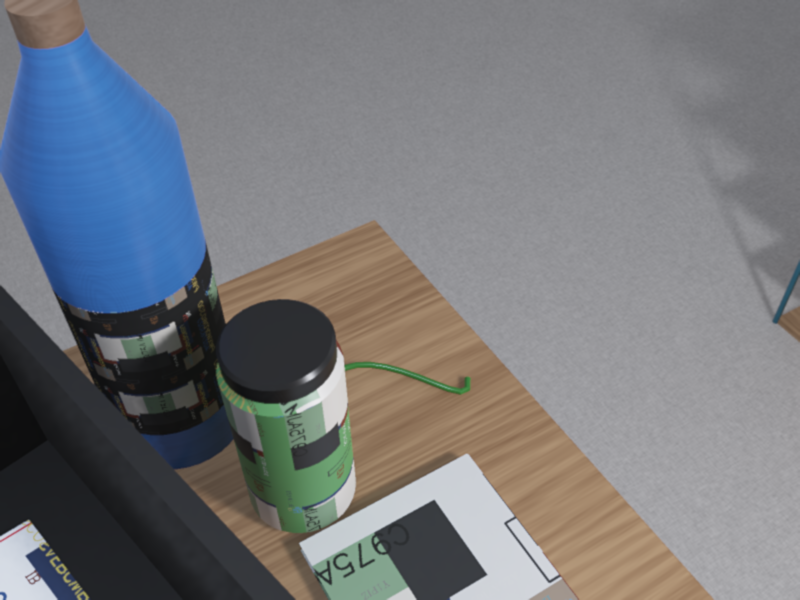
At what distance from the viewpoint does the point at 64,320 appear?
6.308 feet

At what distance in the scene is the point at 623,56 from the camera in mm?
2599

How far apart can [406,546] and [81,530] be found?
0.668ft

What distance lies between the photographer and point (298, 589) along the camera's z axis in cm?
52.4

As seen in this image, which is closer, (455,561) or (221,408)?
(455,561)

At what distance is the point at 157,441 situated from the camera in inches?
21.94

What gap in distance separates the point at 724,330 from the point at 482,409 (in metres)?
1.413

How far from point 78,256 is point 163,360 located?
0.090 meters

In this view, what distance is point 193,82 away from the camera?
254.2 cm

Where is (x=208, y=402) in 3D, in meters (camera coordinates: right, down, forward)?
(-0.120, 0.064, 0.551)

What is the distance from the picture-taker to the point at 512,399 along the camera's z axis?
61.6 centimetres

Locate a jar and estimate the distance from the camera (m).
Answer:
(288, 412), 0.452 m

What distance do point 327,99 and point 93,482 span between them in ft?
6.749

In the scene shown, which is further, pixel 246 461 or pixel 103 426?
pixel 246 461

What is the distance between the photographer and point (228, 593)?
14.97 inches

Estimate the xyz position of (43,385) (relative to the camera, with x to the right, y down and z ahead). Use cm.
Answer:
(-18.6, 4.5, 46.0)

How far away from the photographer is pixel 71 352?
25.64 inches

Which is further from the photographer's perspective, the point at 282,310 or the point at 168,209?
the point at 282,310
